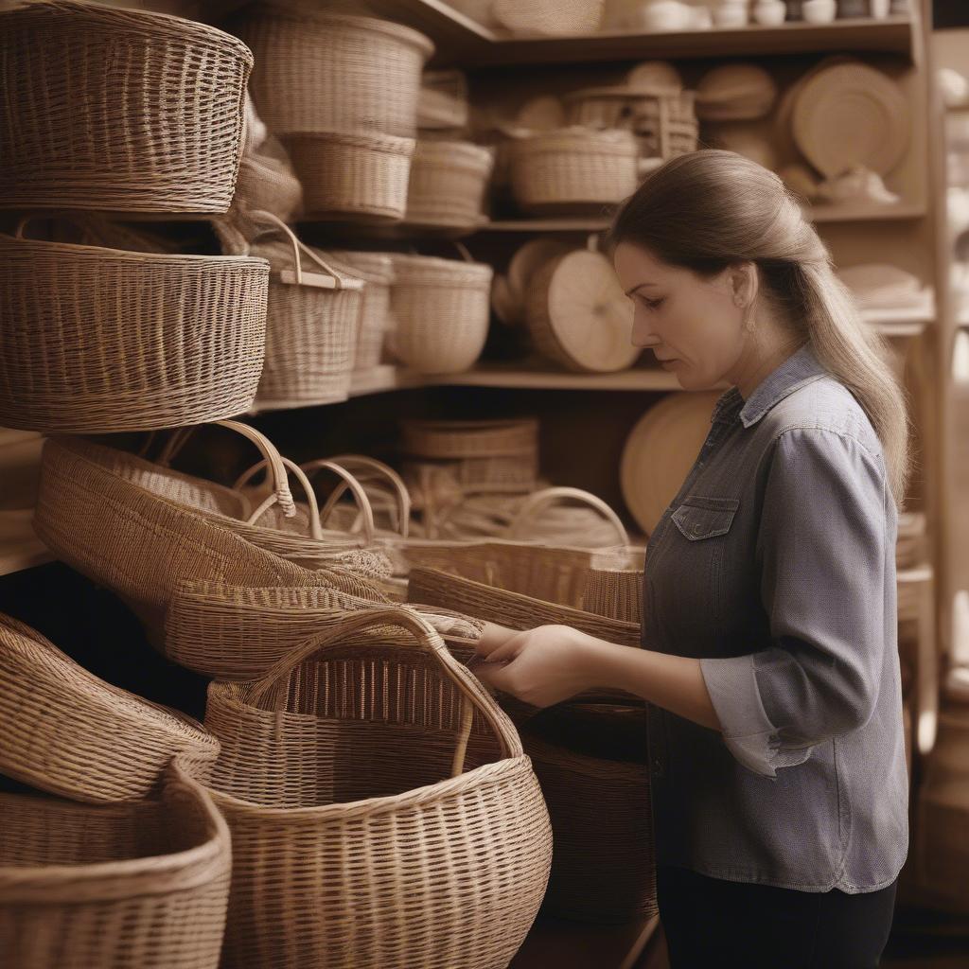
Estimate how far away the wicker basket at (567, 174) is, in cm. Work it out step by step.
Opposite edges: (510, 171), (638, 166)
Actual span ≈ 36.3 cm
Span in the image = √((638 − 510)² + (171 − 166)²) = 128 px
Focal length ≈ 1210 px
Distance = focal length × actual span / span in the image = 1210 × 36.3 / 128 = 343.1 cm
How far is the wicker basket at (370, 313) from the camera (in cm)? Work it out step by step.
Opposite edges: (352, 251), (375, 370)
Actual span ≈ 28.1 cm
Span in the image = √((375 − 352)² + (370 − 251)²) = 121 px
Distance = focal length × actual span / span in the image = 1210 × 28.1 / 121 = 281.0 cm
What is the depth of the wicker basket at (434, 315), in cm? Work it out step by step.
Opposite edges: (437, 257), (437, 375)
Actual span ≈ 30.4 cm
Span in the image = 375 − 257 = 118 px
Distance = focal length × actual span / span in the image = 1210 × 30.4 / 118 = 311.7 cm
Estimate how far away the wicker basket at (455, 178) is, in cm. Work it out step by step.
Opposite edges: (449, 140), (450, 227)
Actual span ≈ 22.9 cm
Span in the image = √((450 − 449)² + (227 − 140)²) = 87 px
Distance = focal length × actual span / span in the image = 1210 × 22.9 / 87 = 318.5 cm
